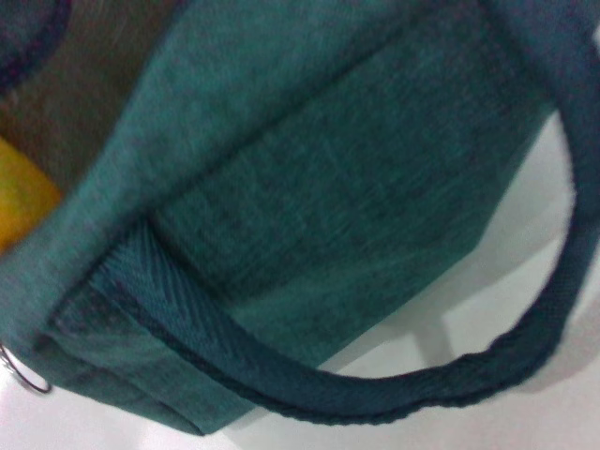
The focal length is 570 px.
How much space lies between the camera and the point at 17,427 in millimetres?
366

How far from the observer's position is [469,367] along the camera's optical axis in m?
0.178

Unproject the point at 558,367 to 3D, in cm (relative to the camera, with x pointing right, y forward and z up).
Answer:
(10.2, 23.3, -5.7)

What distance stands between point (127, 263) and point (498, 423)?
176 millimetres

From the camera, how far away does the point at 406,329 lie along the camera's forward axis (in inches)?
10.54

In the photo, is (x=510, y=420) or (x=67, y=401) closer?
(x=510, y=420)

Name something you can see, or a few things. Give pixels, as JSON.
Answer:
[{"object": "rope handle", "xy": [450, 375]}]

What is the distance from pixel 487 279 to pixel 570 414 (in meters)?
0.063

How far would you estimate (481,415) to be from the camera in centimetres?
24.6

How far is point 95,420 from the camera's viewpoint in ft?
1.116

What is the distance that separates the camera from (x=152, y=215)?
142 mm

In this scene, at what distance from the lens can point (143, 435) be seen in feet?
1.052

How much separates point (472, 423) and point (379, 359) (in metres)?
0.049

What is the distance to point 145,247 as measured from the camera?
0.145 metres

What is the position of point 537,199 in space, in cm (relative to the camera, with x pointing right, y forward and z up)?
(10.1, 25.0, 1.2)

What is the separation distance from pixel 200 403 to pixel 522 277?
0.154m
